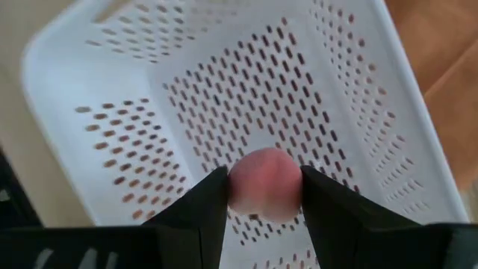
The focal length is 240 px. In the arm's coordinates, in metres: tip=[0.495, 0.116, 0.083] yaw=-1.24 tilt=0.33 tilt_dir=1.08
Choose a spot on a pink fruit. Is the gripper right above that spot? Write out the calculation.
Pink fruit: pixel (266, 174)
Going straight down, the gripper lands at: (267, 176)
Offset right in the image ≈ 0.002 m
Offset up in the image ≈ 0.005 m
Image right, in the arm's axes = (cos(yaw), sin(yaw)) = (cos(-1.24), sin(-1.24)) = (0.325, -0.946)
Image up, in the arm's axes = (-sin(yaw), cos(yaw)) = (0.946, 0.325)
Move = offset right × image right + offset up × image up = 0.002 × (0.325, -0.946) + 0.005 × (0.946, 0.325) = (0.005, 0.000) m
Target = tip + move = (0.495, 0.116) + (0.005, 0.000) = (0.500, 0.116) m
Distance to move = √(0.005² + 0.000²) = 0.005 m
Lined up (within 0.02 m)? 0.005 < 0.02, so yes
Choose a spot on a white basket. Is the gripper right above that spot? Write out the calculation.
White basket: pixel (181, 85)
Going straight down, the gripper lands at: (267, 176)
Offset right in the image ≈ -0.075 m
Offset up in the image ≈ 0.047 m
Image right, in the arm's axes = (cos(yaw), sin(yaw)) = (cos(-1.24), sin(-1.24)) = (0.325, -0.946)
Image up, in the arm's axes = (-sin(yaw), cos(yaw)) = (0.946, 0.325)
Move = offset right × image right + offset up × image up = -0.075 × (0.325, -0.946) + 0.047 × (0.946, 0.325) = (0.020, 0.086) m
Target = tip + move = (0.495, 0.116) + (0.020, 0.086) = (0.515, 0.202) m
Distance to move = √(0.020² + 0.086²) = 0.088 m
Lined up (within 0.02 m)? 0.088 ≥ 0.02, so no
